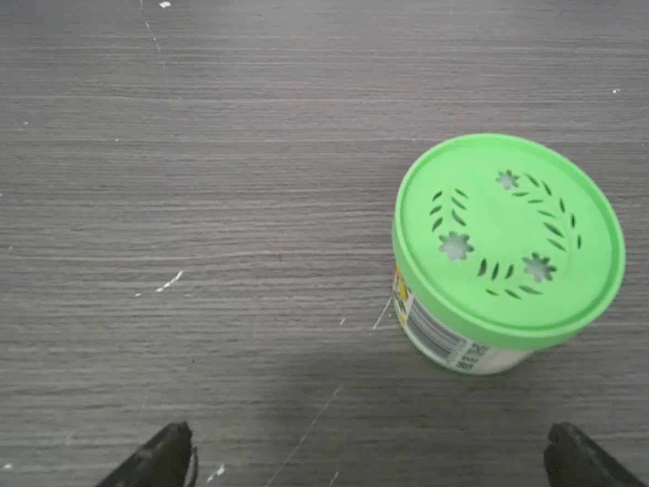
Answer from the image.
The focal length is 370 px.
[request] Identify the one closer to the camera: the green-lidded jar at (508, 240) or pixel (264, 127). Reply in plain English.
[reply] The green-lidded jar at (508, 240) is closest.
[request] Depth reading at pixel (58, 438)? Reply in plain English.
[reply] Maybe 5.7 inches.
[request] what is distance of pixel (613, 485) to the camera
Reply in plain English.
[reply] I'd say 2.5 inches.
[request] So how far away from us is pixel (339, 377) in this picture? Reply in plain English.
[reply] I'd estimate 5.6 inches.
